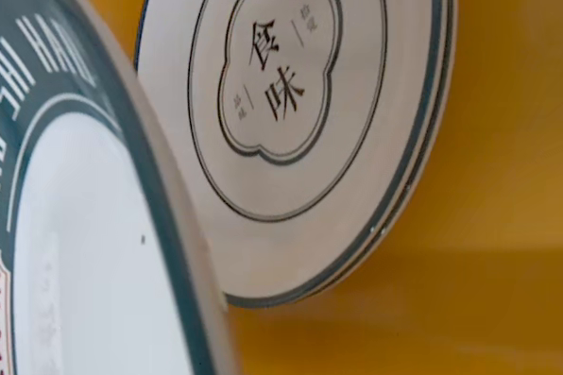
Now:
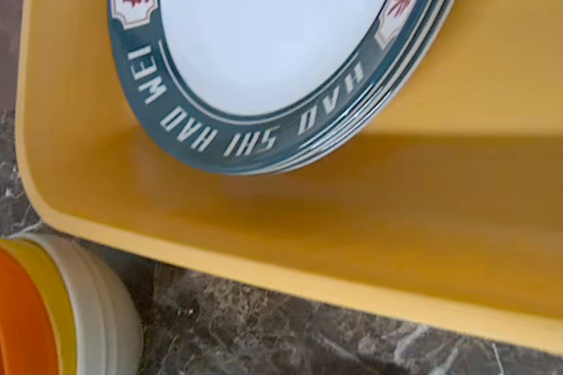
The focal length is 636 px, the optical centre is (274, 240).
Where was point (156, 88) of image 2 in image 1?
hidden
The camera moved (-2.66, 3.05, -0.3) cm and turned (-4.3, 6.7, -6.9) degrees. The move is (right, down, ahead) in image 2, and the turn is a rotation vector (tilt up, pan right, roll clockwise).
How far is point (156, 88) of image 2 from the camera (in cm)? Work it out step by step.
Match in image 1: hidden, so can't triangulate
Estimated depth ≈ 31.0 cm
